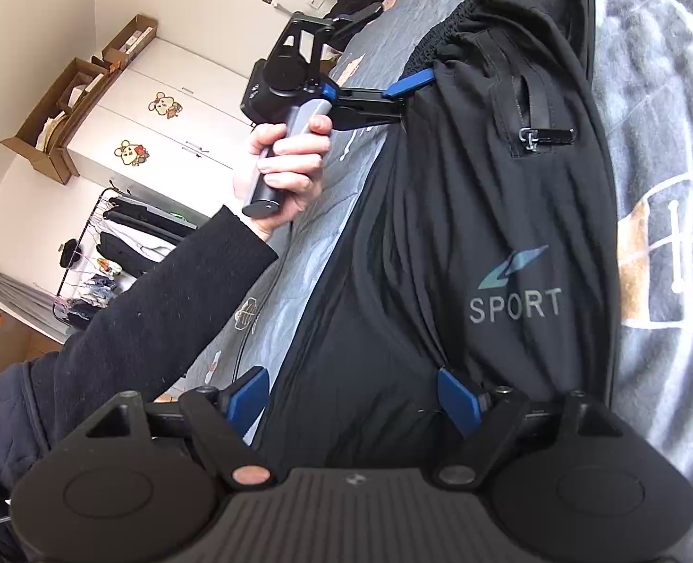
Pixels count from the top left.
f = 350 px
Depth estimate for the surface at <147, 154>, please. I need it in m. Just the number.
1.977
distance camera the surface at <362, 459>
I need it in m. Just the number.
0.155
What distance is the surface at <222, 62> from the camera at? I need it in m. Just the number.
2.208
What's the depth to the surface at <600, 259>? I need it in m. Just the number.
0.098
Is the surface at <635, 326> or the surface at <131, 212> the nearer one?
surface at <635, 326>
Compute the depth of the surface at <504, 427> in camera coordinates. I need it in m. Just the number.
0.070
